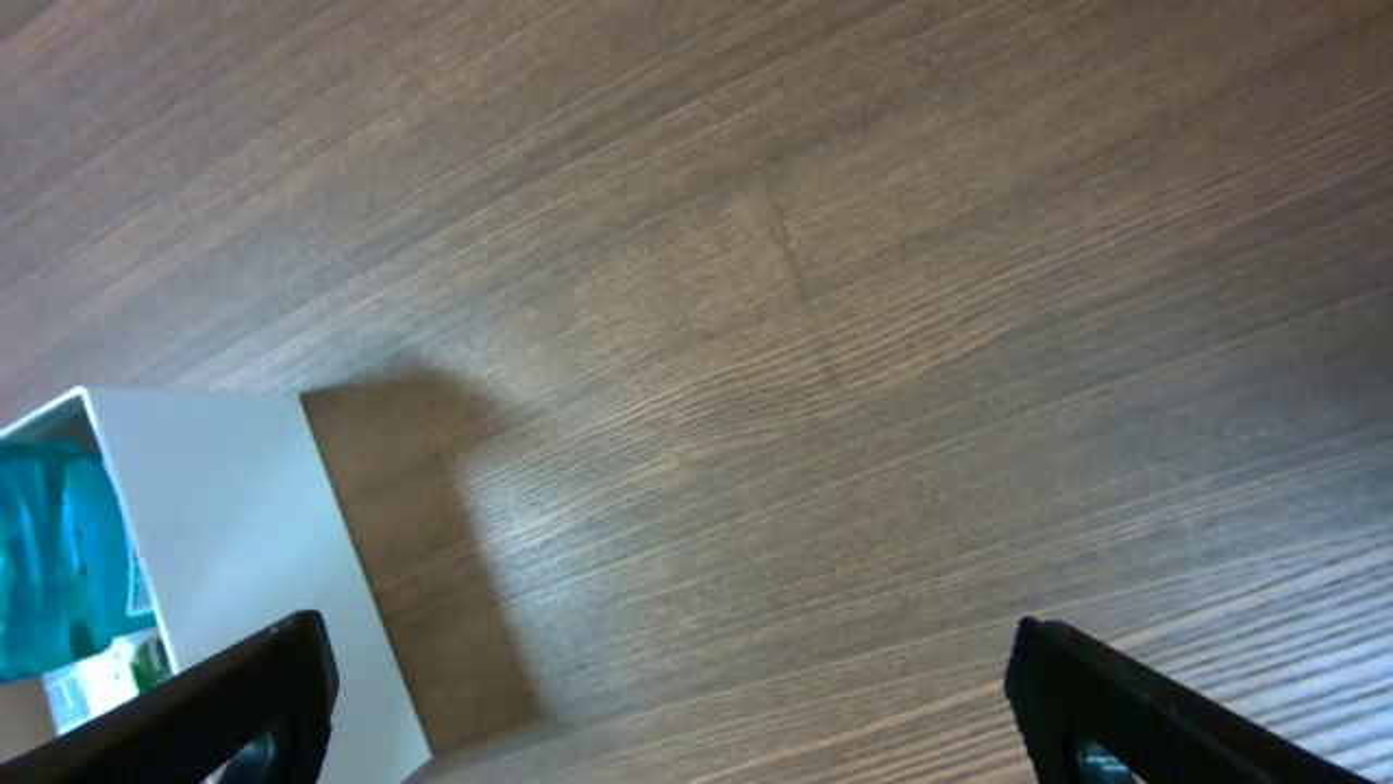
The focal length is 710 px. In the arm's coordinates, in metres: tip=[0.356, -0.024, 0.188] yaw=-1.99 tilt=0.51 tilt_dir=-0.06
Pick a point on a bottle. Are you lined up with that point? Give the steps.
Bottle: pixel (75, 599)
Going straight down, the gripper lands at: (789, 497)
Offset right in the image: about -0.226 m
Offset up in the image: about -0.028 m
Image right, in the arm's axes = (cos(yaw), sin(yaw)) = (cos(-1.99), sin(-1.99)) = (-0.407, -0.913)
Image up, in the arm's axes = (-sin(yaw), cos(yaw)) = (0.913, -0.407)
Move = offset right * image right + offset up * image up = -0.226 * (-0.407, -0.913) + (-0.028) * (0.913, -0.407) = (0.066, 0.218) m
Target = tip + move = (0.356, -0.024) + (0.066, 0.218) = (0.422, 0.194) m
Length of the move = sqrt(0.066^2 + 0.218^2) = 0.228 m
Lined up (within 0.02 m)? 0.228 >= 0.02, so no
